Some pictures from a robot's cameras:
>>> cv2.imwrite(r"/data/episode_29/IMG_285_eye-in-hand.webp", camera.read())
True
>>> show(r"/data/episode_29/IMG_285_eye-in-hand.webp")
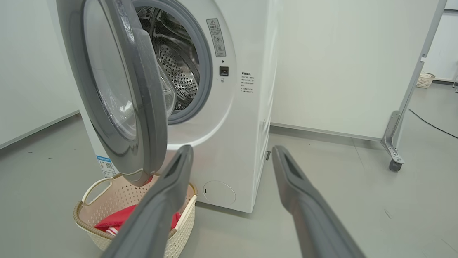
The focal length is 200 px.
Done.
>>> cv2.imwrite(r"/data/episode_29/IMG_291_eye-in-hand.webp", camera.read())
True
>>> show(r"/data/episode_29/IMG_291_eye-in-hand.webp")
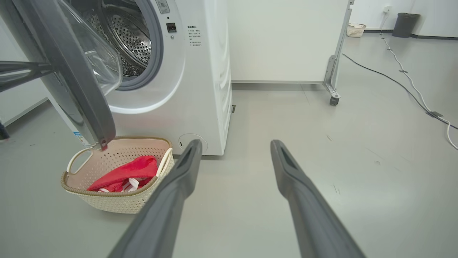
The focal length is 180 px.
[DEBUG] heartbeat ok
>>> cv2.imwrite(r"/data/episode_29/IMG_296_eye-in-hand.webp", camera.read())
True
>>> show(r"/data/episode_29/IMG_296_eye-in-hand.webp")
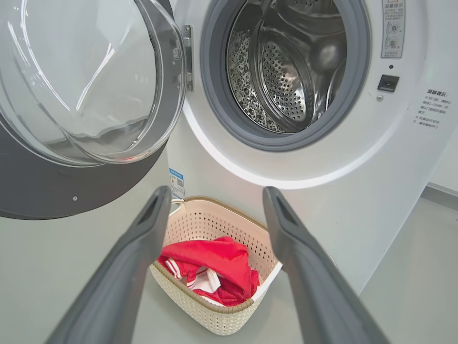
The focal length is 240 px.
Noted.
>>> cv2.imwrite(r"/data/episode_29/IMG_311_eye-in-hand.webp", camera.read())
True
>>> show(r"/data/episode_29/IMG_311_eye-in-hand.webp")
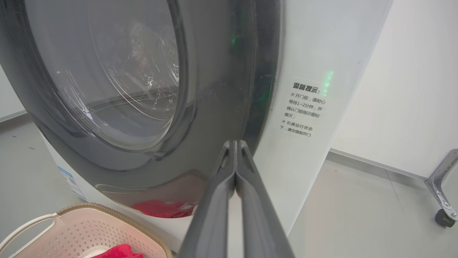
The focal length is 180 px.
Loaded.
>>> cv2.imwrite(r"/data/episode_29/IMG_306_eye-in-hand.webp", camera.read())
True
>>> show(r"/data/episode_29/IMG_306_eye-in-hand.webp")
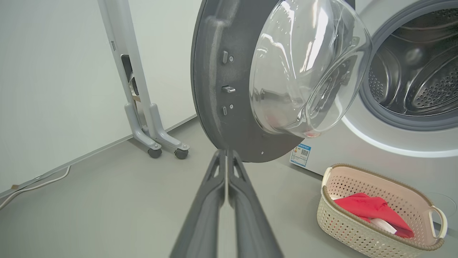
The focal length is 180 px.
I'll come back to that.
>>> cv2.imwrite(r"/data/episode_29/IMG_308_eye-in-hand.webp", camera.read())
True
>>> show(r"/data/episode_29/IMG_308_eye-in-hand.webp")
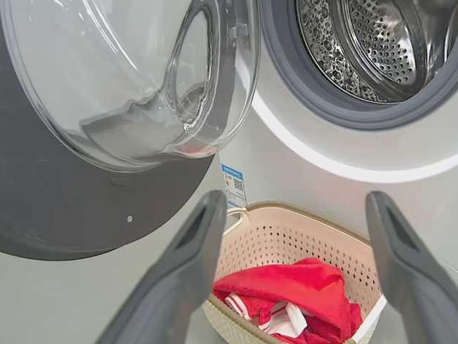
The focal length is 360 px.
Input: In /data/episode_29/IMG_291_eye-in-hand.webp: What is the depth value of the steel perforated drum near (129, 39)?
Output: Roughly 71.2 cm
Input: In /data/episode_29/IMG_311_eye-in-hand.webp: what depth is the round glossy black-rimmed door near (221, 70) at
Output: Roughly 12.4 cm
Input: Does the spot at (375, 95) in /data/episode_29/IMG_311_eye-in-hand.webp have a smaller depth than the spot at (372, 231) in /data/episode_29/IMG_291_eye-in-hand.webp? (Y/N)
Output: N
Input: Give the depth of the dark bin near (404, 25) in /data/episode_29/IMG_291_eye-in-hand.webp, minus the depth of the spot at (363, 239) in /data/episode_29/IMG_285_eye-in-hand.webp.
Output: 131.4 cm
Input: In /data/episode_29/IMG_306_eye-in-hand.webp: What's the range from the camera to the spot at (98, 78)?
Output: Roughly 70.8 cm
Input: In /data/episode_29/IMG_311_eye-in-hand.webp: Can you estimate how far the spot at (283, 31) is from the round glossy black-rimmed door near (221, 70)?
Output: Roughly 4.6 cm
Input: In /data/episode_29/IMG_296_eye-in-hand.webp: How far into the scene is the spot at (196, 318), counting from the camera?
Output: Roughly 42.8 cm
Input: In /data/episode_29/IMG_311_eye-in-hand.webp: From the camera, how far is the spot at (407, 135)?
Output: Roughly 57.5 cm
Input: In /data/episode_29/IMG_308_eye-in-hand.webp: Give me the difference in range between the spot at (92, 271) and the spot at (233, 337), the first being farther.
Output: Roughly 24.4 cm
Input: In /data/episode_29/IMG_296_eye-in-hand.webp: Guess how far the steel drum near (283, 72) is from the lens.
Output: Roughly 73.0 cm
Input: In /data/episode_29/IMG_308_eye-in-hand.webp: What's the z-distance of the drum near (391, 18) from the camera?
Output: Roughly 67.4 cm
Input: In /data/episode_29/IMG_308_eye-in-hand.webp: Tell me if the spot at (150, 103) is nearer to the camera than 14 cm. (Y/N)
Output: N
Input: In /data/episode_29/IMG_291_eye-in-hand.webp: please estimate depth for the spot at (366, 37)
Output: Roughly 196.3 cm
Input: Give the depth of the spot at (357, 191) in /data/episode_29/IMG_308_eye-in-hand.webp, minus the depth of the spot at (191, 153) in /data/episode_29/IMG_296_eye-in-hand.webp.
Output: -9.4 cm
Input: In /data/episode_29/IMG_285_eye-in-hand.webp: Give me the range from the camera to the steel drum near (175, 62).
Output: Roughly 77.2 cm
